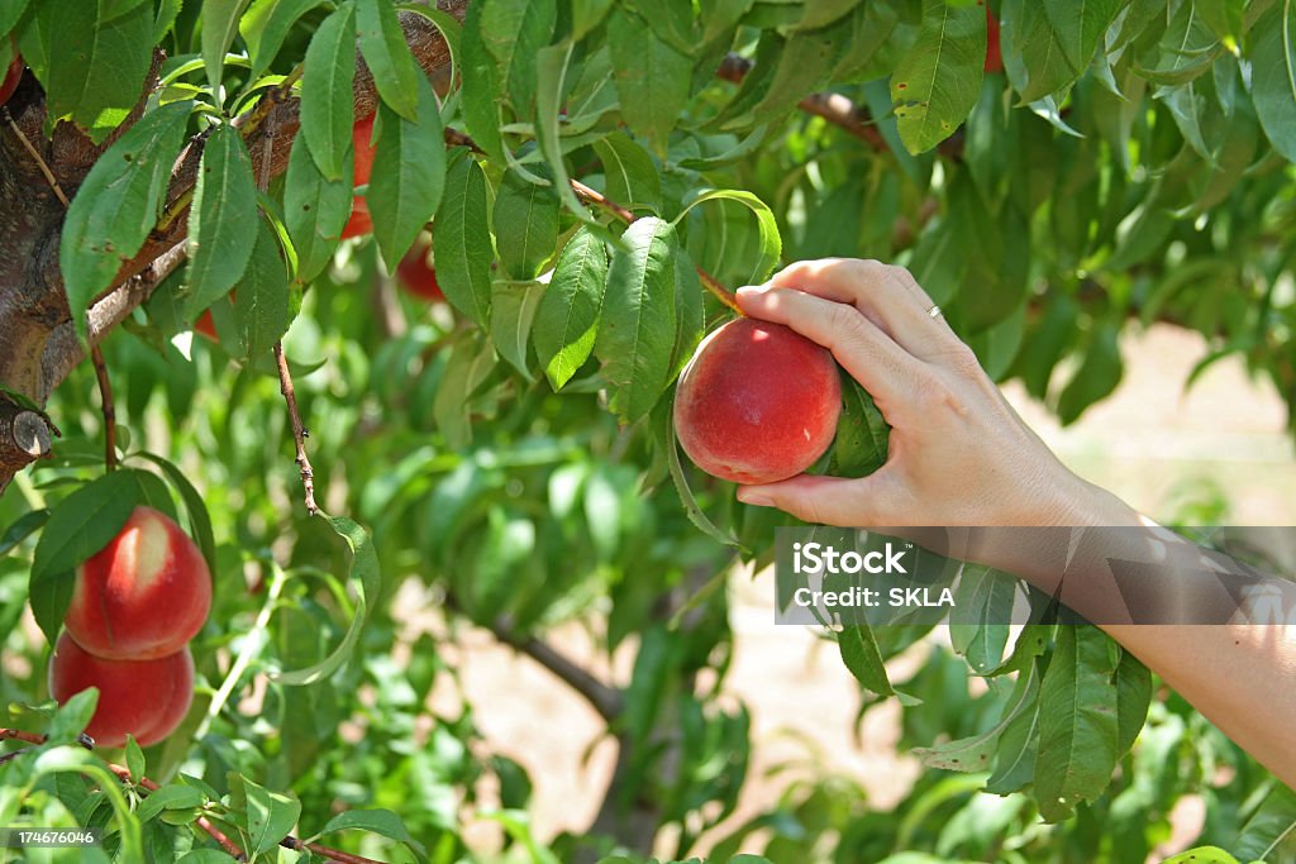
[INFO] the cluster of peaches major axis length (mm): 124
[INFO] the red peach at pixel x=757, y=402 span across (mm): 71
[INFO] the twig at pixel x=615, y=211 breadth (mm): 5
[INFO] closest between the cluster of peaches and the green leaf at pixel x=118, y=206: green leaf
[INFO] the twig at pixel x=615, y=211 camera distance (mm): 885
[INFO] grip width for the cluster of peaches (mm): 65
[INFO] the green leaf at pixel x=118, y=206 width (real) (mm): 30
